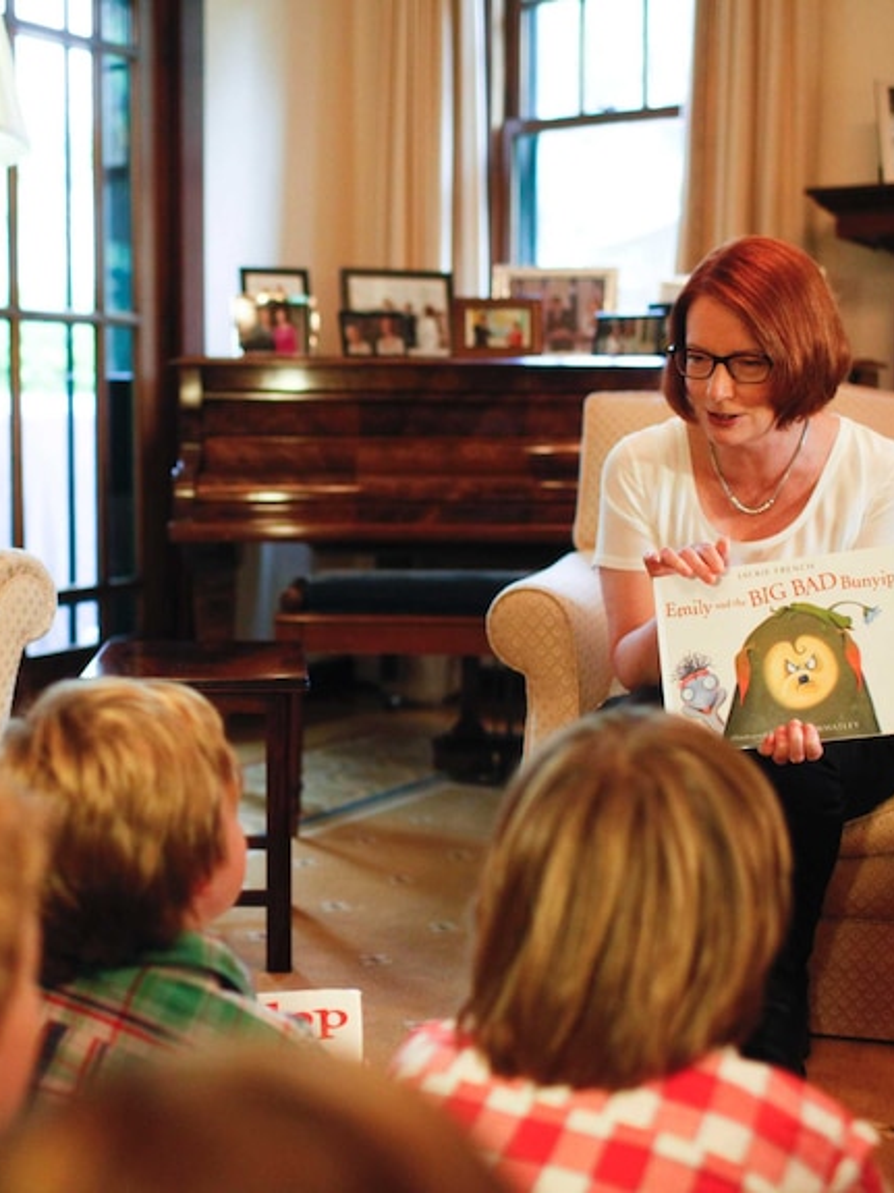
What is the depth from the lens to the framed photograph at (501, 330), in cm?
435.9
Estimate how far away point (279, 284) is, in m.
4.617
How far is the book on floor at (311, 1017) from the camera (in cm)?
170.2
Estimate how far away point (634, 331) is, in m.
4.191
